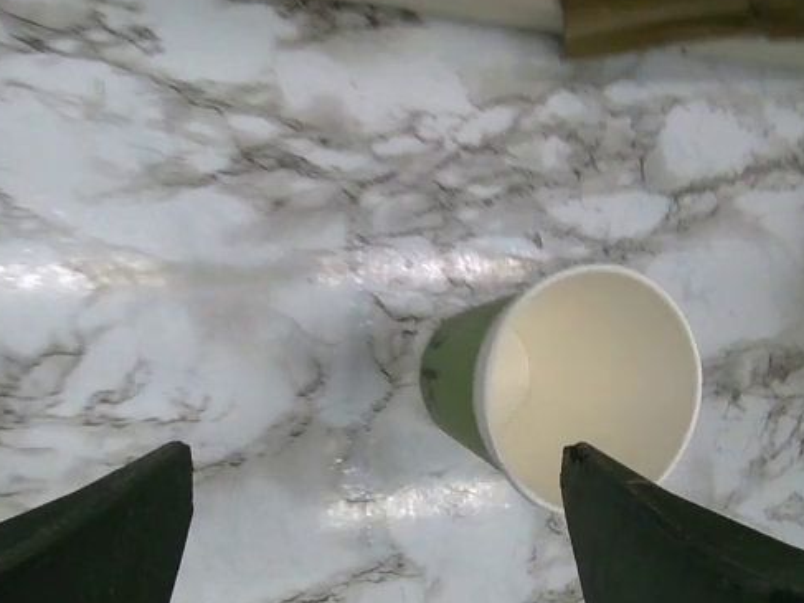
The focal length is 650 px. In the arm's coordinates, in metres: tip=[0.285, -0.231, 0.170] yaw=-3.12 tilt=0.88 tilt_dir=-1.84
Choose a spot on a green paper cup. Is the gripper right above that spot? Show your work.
Green paper cup: pixel (588, 357)
Where the gripper would land: (277, 405)
Error right in the picture: about 0.112 m
Error up in the picture: about 0.023 m
Picture right, in the arm's axes = (cos(yaw), sin(yaw)) = (cos(-3.12), sin(-3.12)) = (-1.000, -0.022)
Picture up, in the arm's axes = (-sin(yaw), cos(yaw)) = (0.022, -1.000)
Move = error right * picture right + error up * picture up = 0.112 * (-1.000, -0.022) + 0.023 * (0.022, -1.000) = (-0.111, -0.025) m
Goal = tip + move = (0.285, -0.231) + (-0.111, -0.025) = (0.174, -0.256) m
Distance to move = sqrt((-0.111)^2 + (-0.025)^2) = 0.114 m
Lined up (within 0.02 m)? 0.114 >= 0.02, so no
